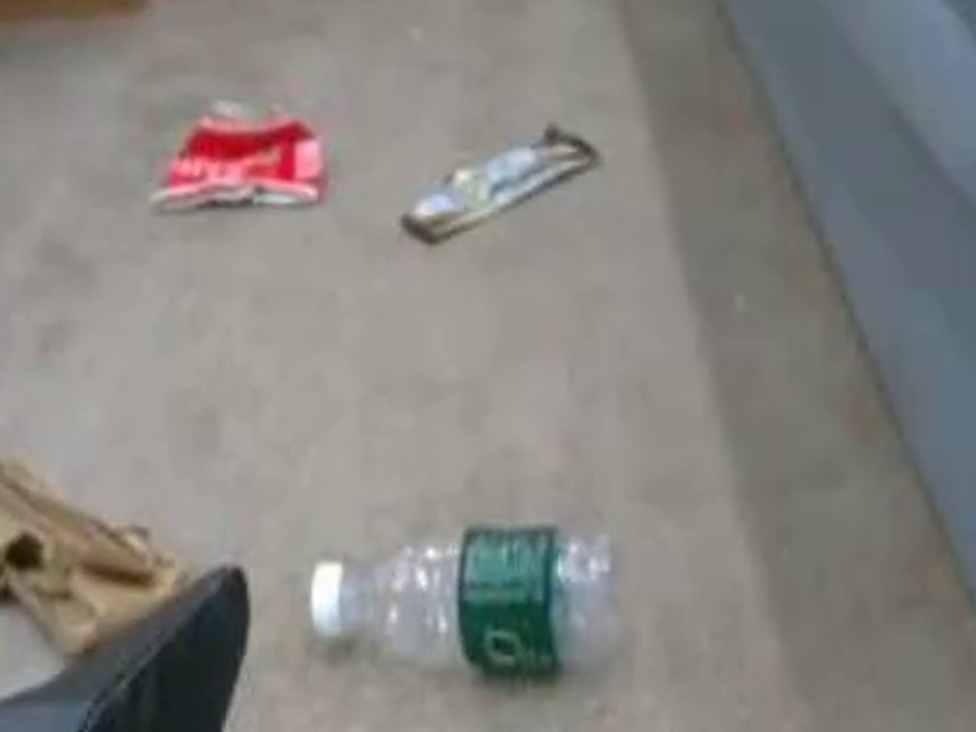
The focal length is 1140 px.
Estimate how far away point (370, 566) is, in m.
0.728
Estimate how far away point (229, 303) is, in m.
0.988
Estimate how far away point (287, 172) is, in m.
1.137
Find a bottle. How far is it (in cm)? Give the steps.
Position in the image: (511, 599)
Edges: (310, 601), (614, 601)
Size in the image = 614 − 310 = 304 px
Actual size ≈ 17.6 cm
Distance = focal length × actual size / size in the image = 1140 × 17.6 / 304 = 66.0 cm
